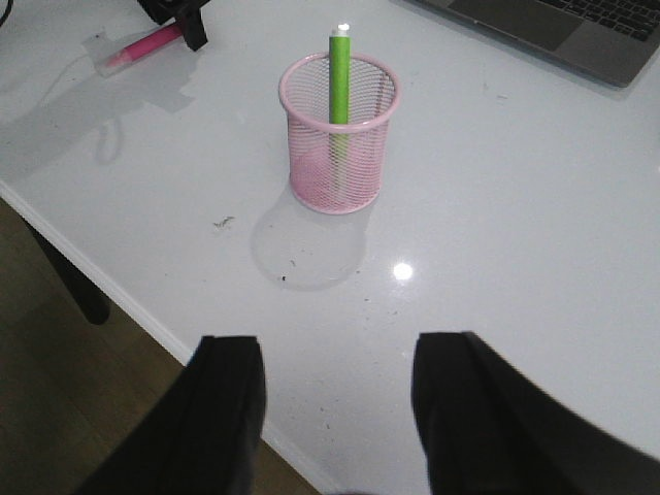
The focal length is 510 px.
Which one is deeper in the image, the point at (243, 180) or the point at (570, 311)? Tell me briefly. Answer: Looks like the point at (243, 180).
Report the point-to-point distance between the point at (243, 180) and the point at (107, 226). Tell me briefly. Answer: Close to 11.8cm.
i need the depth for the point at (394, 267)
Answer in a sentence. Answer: Its depth is about 40.0cm.
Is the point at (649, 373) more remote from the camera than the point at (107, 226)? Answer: No.
